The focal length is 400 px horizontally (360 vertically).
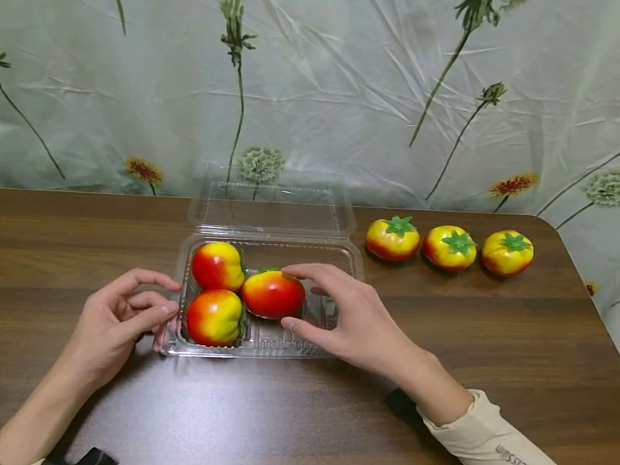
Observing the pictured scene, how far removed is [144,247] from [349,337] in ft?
1.045

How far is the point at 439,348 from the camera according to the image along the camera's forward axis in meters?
0.521

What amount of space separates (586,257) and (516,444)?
538mm

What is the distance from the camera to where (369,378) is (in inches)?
18.45

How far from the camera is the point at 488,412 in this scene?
0.370 metres

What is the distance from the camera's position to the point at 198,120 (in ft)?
1.869

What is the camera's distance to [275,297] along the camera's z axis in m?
0.456

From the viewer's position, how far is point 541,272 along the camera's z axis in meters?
0.607

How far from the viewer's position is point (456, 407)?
363 millimetres

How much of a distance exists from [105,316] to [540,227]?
2.150 feet

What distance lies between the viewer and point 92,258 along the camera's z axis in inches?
20.59

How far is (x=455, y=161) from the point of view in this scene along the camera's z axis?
0.604 m

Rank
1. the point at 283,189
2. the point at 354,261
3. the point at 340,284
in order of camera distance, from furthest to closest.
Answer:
the point at 283,189 → the point at 354,261 → the point at 340,284

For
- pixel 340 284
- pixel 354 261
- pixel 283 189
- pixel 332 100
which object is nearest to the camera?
pixel 340 284

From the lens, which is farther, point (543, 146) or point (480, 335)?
point (543, 146)

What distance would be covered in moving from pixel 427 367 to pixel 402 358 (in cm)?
2.7

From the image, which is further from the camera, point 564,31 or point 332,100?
point 332,100

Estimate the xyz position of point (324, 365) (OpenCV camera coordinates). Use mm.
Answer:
(17, 180, 472)

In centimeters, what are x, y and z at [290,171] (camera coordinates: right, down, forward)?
(-3.1, -10.9, 65.6)

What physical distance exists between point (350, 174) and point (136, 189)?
358mm

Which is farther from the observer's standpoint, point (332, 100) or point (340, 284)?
point (332, 100)

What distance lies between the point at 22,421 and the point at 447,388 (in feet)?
1.285

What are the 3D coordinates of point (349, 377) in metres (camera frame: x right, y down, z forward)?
(0.047, 0.193, 0.465)
